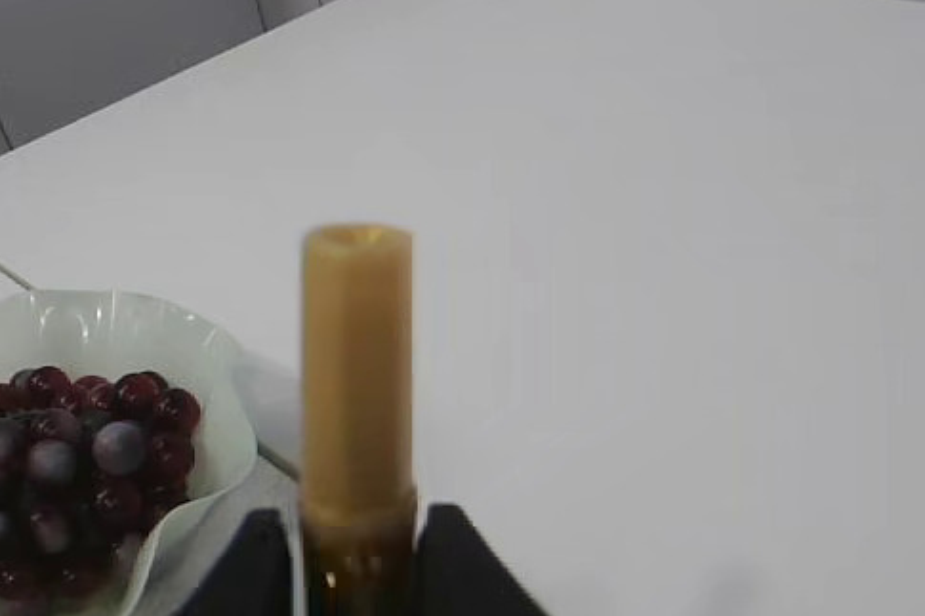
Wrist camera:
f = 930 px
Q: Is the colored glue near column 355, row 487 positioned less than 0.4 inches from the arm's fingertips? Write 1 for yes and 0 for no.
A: 0
